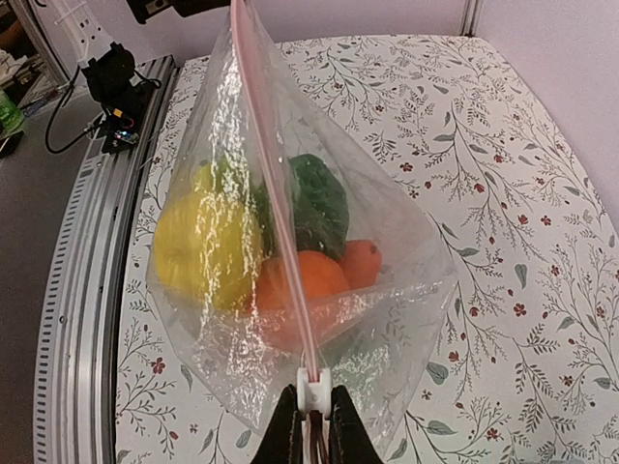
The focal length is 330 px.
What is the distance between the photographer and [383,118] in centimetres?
48.1

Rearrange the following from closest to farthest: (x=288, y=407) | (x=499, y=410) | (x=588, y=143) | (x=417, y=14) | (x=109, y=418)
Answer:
(x=288, y=407)
(x=499, y=410)
(x=109, y=418)
(x=588, y=143)
(x=417, y=14)

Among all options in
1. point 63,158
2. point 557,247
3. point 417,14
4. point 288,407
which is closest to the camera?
point 288,407

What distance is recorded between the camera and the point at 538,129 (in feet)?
1.504

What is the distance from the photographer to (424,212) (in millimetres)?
393

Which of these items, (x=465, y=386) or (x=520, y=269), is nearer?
(x=465, y=386)

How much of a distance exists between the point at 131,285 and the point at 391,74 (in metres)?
0.540

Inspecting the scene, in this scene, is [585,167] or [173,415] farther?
[585,167]

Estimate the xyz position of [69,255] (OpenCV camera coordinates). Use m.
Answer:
(-0.361, 0.039, 0.400)

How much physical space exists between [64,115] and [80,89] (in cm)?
10.3

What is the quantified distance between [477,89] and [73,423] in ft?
2.650

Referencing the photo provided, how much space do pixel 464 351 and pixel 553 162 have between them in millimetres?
345

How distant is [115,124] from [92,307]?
329mm

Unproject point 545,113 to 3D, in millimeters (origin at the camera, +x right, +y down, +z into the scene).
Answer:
(437, -216, 479)

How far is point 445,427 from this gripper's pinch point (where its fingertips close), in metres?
0.261

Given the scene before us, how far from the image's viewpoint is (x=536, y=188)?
1.305 ft

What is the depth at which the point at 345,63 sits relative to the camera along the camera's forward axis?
57.0 centimetres

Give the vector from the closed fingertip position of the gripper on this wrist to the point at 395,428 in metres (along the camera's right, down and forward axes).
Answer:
(0.078, 0.136, 0.173)

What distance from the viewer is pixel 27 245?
418mm

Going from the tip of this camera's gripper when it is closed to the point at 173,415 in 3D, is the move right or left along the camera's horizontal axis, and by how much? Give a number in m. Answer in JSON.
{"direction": "left", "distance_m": 0.147}

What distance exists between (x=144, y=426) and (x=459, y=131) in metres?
0.578

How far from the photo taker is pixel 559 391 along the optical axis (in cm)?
26.3

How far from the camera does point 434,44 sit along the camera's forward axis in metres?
0.600

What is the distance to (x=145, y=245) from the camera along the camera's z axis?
39.9 centimetres

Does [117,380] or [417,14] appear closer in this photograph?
[117,380]

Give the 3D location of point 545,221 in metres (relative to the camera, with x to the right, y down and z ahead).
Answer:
(0.318, -0.011, 0.370)

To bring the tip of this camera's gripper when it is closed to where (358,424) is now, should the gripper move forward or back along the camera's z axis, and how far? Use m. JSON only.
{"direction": "back", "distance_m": 0.024}
